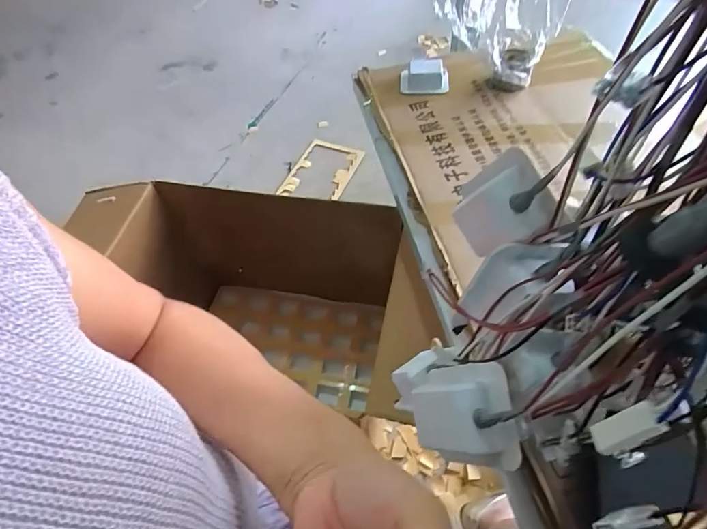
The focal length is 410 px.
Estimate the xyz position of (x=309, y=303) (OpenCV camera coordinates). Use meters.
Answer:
(-0.122, 0.107, 1.149)

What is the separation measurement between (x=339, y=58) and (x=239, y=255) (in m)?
1.044

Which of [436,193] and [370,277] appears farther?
[370,277]

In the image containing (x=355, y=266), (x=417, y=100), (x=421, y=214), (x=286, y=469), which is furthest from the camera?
(x=355, y=266)

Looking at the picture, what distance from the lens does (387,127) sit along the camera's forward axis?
0.639m

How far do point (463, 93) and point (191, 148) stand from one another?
1.779m

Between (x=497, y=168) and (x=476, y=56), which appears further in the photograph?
(x=476, y=56)

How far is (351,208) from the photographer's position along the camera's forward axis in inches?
31.51

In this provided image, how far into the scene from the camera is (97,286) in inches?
11.14

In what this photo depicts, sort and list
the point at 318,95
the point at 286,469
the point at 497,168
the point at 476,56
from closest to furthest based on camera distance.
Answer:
the point at 286,469, the point at 497,168, the point at 476,56, the point at 318,95

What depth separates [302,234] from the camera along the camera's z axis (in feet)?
3.014

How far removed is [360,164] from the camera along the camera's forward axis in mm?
1514

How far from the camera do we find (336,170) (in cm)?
147.4

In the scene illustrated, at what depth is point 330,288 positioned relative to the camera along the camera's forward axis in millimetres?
1091

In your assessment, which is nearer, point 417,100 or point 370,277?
point 417,100

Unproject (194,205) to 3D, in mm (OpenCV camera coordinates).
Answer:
(-336, -124, 871)

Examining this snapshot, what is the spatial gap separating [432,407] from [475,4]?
616mm

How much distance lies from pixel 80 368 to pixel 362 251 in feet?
2.473

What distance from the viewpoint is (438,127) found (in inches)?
25.45

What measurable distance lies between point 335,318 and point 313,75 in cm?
107.2

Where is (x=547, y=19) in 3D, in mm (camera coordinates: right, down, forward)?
(299, -378, 636)

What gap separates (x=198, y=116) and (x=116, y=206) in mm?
1284

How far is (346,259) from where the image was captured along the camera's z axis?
977mm
